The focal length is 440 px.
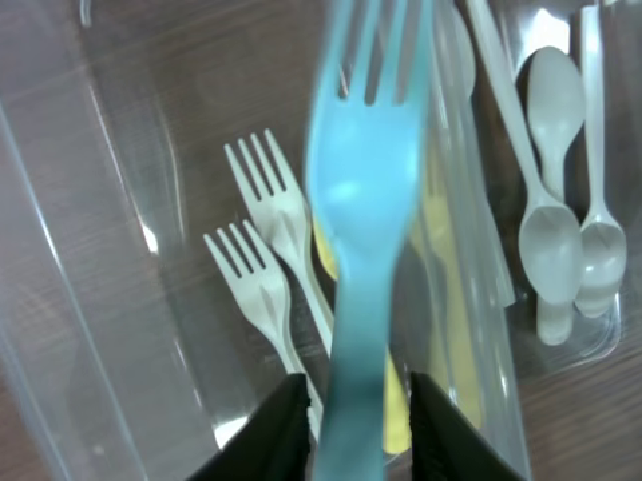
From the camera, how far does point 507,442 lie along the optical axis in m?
0.255

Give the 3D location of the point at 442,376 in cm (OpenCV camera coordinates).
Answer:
(6.9, 7.8, 24.2)

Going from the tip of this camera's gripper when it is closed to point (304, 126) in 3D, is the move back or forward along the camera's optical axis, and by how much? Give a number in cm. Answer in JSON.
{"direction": "forward", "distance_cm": 11.9}

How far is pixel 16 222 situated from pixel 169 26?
115 mm

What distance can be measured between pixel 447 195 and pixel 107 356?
0.632 feet

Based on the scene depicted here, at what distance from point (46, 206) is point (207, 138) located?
8.1cm

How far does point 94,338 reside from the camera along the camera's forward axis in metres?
0.228

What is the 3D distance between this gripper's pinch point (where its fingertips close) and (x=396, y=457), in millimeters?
185

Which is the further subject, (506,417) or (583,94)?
(506,417)

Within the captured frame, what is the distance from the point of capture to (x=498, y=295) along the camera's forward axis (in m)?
0.236

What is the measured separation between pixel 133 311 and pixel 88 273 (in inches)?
1.09

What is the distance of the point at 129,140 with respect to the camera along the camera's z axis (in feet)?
0.691

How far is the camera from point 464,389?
0.245 meters

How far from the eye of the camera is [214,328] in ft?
0.755

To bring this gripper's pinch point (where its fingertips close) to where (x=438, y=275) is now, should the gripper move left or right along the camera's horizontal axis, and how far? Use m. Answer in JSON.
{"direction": "right", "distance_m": 0.056}

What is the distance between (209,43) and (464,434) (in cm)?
19.9

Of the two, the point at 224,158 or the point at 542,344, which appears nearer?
the point at 224,158

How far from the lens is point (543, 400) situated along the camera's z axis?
0.252 meters

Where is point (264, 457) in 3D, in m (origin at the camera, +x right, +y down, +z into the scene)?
(-0.008, 0.030, 0.061)

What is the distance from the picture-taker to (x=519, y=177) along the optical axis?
0.223 m

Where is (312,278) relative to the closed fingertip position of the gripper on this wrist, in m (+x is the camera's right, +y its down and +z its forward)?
(-0.012, -0.014, 0.133)

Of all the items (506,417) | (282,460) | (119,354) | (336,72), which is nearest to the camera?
(282,460)

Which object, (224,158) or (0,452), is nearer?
(224,158)

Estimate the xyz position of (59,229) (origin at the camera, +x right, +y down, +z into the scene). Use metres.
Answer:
(-0.123, -0.005, 0.217)

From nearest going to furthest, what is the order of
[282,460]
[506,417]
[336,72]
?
[282,460], [336,72], [506,417]

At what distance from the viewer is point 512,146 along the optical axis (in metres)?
0.220

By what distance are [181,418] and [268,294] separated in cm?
8.3
